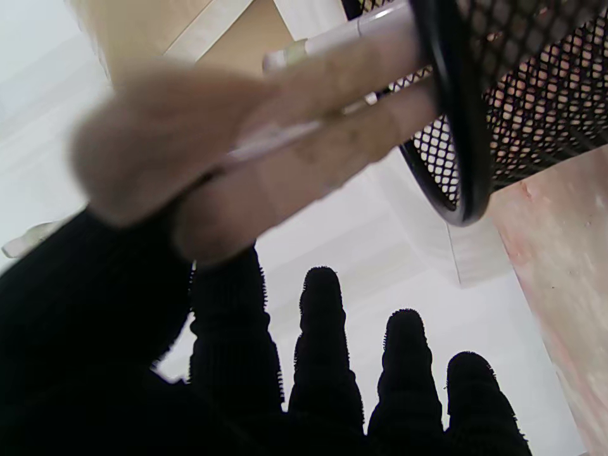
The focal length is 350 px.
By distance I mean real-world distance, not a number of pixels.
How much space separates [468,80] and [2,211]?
561 mm

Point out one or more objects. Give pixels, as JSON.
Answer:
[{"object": "mesh holder", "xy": [538, 95]}]

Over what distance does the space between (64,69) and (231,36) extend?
0.645 feet

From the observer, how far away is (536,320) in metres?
0.396

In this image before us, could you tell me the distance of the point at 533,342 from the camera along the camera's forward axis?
406 millimetres

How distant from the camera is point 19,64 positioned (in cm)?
41.8

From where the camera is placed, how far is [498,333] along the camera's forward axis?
41.3 cm

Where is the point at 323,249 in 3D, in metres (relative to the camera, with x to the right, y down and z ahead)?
(0.026, 0.028, 0.445)

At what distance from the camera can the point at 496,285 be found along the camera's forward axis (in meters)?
0.409

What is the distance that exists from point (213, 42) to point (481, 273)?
1.383 ft

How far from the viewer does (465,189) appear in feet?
0.215

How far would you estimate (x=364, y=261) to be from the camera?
0.439 metres

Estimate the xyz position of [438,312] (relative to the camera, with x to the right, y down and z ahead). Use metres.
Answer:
(0.169, 0.106, 0.426)

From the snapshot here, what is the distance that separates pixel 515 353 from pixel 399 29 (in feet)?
1.551

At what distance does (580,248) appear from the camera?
239mm
